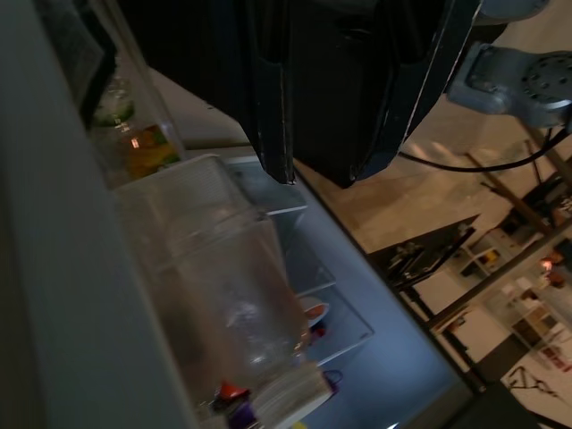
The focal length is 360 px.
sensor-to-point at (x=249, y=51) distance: 7 cm
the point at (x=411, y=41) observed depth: 7 cm
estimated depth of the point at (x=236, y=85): 8 cm
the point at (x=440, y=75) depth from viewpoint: 7 cm
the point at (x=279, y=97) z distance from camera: 8 cm
